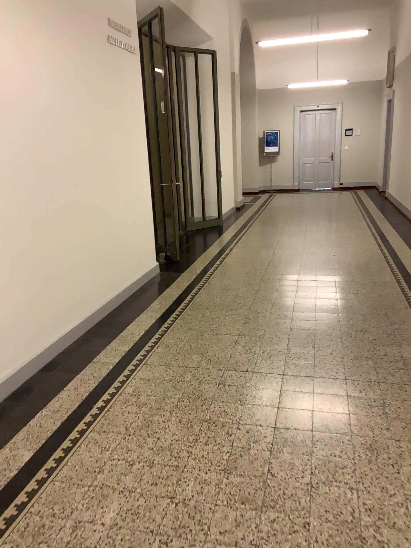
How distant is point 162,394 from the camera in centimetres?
290

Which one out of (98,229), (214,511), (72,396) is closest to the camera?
(214,511)

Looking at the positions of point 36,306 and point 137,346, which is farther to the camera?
point 137,346

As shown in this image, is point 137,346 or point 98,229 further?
point 98,229

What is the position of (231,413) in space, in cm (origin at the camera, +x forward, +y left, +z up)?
(266, -15, -85)

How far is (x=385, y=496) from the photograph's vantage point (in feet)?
6.56

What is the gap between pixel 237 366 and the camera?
3.23 metres

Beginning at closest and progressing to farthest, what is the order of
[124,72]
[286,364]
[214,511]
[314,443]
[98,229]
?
[214,511] → [314,443] → [286,364] → [98,229] → [124,72]

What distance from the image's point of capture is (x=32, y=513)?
6.55 feet

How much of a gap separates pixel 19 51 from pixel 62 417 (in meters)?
2.39

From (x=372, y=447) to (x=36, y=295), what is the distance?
2392 millimetres

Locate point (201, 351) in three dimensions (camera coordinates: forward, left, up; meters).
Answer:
(3.51, 0.03, -0.64)

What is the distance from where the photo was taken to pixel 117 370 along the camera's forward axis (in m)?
3.25

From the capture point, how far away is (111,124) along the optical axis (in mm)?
4441

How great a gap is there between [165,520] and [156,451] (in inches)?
17.8

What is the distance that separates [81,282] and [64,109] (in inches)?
56.0

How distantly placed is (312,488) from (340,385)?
96cm

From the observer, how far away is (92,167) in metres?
4.07

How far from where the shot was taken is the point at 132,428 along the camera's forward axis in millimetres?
2559

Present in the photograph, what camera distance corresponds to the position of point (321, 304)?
4344 mm

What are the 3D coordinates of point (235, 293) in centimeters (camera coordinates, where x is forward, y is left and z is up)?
(481, -33, -27)

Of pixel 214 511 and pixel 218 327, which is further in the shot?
pixel 218 327

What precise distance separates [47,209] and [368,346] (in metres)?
2.61
